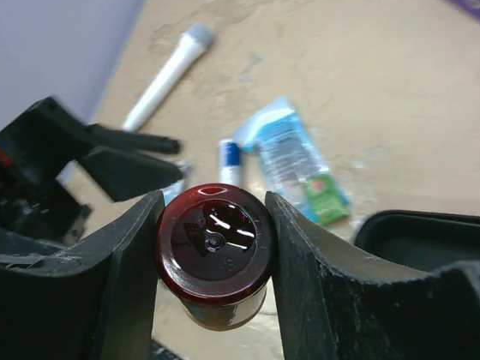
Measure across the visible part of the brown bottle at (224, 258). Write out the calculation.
Physical size: about 4.0 cm
Edge pixels: (156, 242), (271, 269)
Size in pixels = sqrt((271 - 156)^2 + (269 - 242)^2) = 118 px
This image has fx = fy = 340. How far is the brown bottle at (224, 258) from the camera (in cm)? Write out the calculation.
Distance from the camera = focal length * physical size / size in pixels = 340 * 4.0 / 118 = 11.5 cm
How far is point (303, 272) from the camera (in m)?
0.081
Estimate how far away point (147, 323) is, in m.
0.106
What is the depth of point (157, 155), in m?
0.590
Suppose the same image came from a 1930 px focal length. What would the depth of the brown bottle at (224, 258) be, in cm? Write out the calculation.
Distance from the camera = focal length * physical size / size in pixels = 1930 * 4.0 / 118 = 65.4 cm
